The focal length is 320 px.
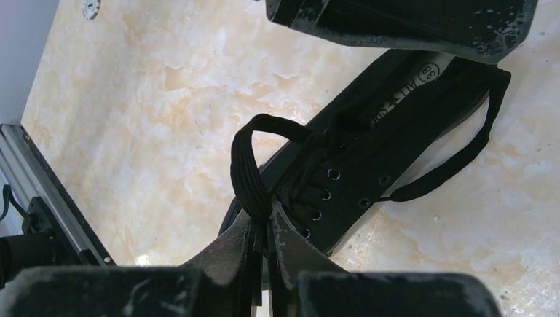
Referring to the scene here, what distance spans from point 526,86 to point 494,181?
0.062 m

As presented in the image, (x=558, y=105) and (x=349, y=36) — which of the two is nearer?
(x=349, y=36)

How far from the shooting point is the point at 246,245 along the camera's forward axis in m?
0.091

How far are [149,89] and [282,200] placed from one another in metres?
0.248

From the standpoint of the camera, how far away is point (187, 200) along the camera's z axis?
0.340 metres

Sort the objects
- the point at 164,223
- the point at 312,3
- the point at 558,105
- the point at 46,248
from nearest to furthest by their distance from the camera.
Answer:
the point at 312,3
the point at 558,105
the point at 164,223
the point at 46,248

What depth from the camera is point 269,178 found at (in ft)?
0.809

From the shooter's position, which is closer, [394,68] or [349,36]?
[349,36]

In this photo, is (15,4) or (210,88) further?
(15,4)

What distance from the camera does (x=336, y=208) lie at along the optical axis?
0.693 feet

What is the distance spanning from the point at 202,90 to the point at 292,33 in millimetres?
115

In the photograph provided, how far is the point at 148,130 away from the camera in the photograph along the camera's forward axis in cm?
37.8

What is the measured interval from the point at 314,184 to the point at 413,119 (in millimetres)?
74

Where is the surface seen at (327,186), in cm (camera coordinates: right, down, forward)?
(3.1, 1.9, 21.0)

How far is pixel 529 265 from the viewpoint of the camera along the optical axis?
193mm

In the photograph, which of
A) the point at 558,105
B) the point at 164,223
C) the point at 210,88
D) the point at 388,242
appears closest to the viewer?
the point at 558,105

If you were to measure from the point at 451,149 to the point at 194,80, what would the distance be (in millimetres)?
259

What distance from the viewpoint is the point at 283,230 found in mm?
103

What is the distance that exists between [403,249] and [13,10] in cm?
68.2

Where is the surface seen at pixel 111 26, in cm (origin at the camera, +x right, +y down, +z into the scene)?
(-23.4, -18.2, 42.9)

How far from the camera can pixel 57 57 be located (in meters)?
0.503

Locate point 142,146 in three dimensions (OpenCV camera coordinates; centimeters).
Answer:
(-16.9, -1.4, 38.1)

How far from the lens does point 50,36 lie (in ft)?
1.696
